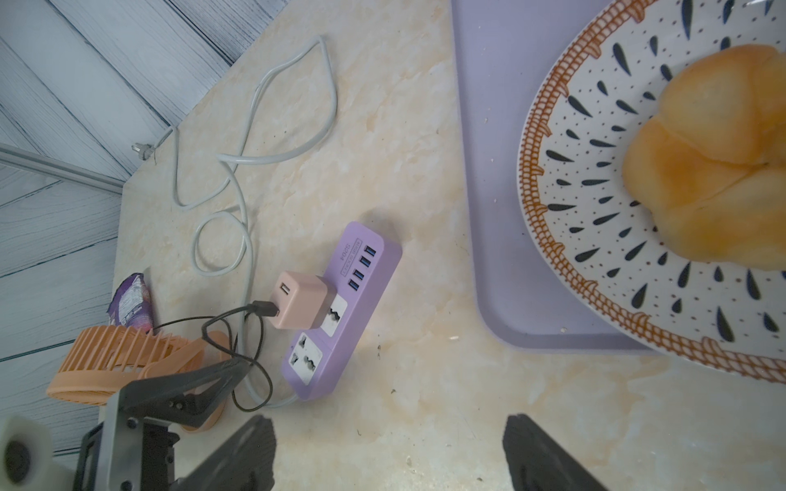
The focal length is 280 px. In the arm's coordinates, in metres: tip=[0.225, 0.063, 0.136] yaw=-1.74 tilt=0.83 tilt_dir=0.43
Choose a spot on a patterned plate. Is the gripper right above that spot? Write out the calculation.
Patterned plate: at (708, 312)
Spot straight below the gripper: (483, 362)
Error right in the image ≈ 0.116 m
Error up in the image ≈ 0.034 m
Image right, in the arm's axes = (cos(yaw), sin(yaw)) = (cos(-1.74), sin(-1.74)) = (-0.168, -0.986)
Image up, in the arm's axes = (-sin(yaw), cos(yaw)) = (0.986, -0.168)
Move = error right × image right + error up × image up = 0.116 × (-0.168, -0.986) + 0.034 × (0.986, -0.168) = (0.014, -0.120) m
Target = tip + move = (0.225, 0.063) + (0.014, -0.120) = (0.239, -0.057) m
Distance to move = √(0.014² + (-0.120)²) = 0.121 m
Lined up (within 0.02 m)? 0.121 ≥ 0.02, so no
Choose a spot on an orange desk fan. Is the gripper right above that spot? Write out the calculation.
Orange desk fan: at (116, 355)
Spot straight below the gripper: (483, 362)
Error right in the image ≈ -0.342 m
Error up in the image ≈ -0.011 m (measured parallel to the ground, though from here the point appears above the landing spot)
Image right, in the arm's axes = (cos(yaw), sin(yaw)) = (cos(-1.74), sin(-1.74)) = (-0.168, -0.986)
Image up, in the arm's axes = (-sin(yaw), cos(yaw)) = (0.986, -0.168)
Move = error right × image right + error up × image up = -0.342 × (-0.168, -0.986) + (-0.011) × (0.986, -0.168) = (0.047, 0.339) m
Target = tip + move = (0.225, 0.063) + (0.047, 0.339) = (0.272, 0.402) m
Distance to move = √(0.047² + 0.339²) = 0.342 m
Lined up (within 0.02 m)? 0.342 ≥ 0.02, so no
